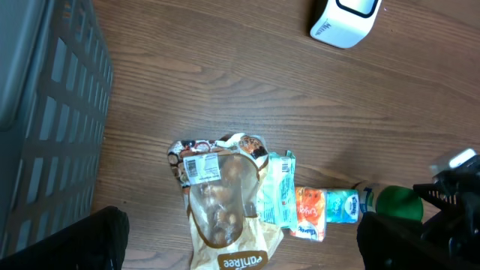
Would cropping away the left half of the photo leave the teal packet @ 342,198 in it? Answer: Yes
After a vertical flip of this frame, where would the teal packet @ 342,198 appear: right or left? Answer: Right
